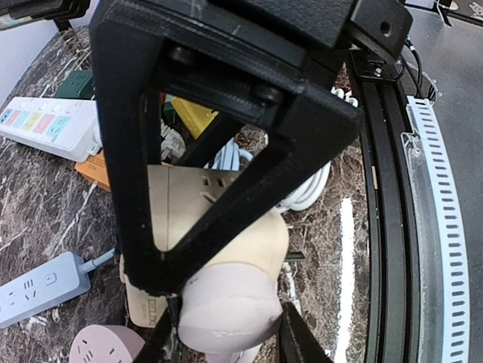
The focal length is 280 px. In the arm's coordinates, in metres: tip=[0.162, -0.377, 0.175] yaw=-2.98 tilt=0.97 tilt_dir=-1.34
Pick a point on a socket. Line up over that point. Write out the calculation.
Socket: pixel (59, 280)
Spot straight below the gripper: (234, 317)
Error right in the image: about -0.197 m
Error up in the image: about 0.025 m
Image right, in the arm's axes = (cos(yaw), sin(yaw)) = (cos(-2.98), sin(-2.98)) = (-0.987, -0.161)
Image up, in the arm's axes = (-sin(yaw), cos(yaw)) = (0.161, -0.987)
Move = error right * image right + error up * image up = -0.197 * (-0.987, -0.161) + 0.025 * (0.161, -0.987) = (0.198, 0.007) m
Goal = tip + move = (0.162, -0.377) + (0.198, 0.007) = (0.360, -0.370) m
Distance to move = sqrt(0.198^2 + 0.007^2) = 0.198 m
Lined up to begin with (within 0.02 m)? 0.198 >= 0.02, so no
